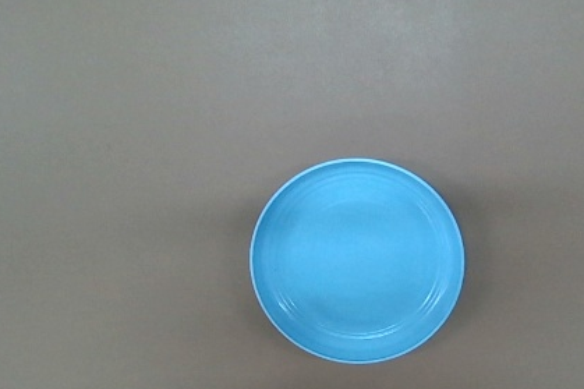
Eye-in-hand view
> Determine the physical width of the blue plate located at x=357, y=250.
20 cm
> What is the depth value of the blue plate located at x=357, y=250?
52 cm
